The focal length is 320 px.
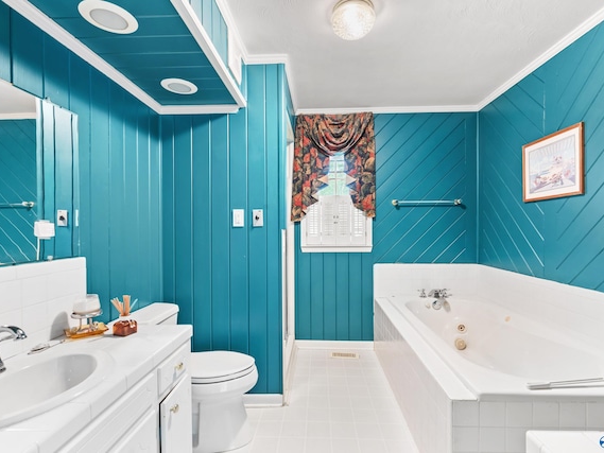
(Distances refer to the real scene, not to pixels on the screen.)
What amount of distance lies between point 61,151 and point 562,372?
2.79 metres

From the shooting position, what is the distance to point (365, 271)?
322cm

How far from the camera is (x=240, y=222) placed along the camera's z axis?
2200 millimetres

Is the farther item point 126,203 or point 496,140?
point 496,140

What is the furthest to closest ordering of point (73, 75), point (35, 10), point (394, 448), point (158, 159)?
point (158, 159) > point (394, 448) > point (73, 75) > point (35, 10)

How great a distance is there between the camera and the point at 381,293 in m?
3.19

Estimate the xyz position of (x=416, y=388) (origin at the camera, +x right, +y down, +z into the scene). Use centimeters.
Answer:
(63, 89, 177)

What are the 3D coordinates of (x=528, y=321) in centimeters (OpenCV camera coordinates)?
(157, 66, 222)

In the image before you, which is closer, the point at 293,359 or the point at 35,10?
the point at 35,10

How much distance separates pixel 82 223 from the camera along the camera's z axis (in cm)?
155

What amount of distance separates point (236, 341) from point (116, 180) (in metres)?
1.25

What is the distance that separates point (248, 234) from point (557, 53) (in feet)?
7.72

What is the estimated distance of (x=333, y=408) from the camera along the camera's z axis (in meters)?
2.16

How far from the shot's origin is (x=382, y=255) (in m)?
3.21

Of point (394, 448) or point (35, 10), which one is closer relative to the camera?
point (35, 10)

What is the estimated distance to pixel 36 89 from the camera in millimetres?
1317

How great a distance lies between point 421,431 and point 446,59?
2363 millimetres

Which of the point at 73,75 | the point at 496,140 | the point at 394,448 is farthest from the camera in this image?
the point at 496,140

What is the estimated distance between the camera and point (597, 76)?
1.78 meters

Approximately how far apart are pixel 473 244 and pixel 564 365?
1478mm

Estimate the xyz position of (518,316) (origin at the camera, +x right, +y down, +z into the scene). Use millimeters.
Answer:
(1589, 661, 2342)

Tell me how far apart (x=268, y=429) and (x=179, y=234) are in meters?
1.36

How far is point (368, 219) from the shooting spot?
319 centimetres
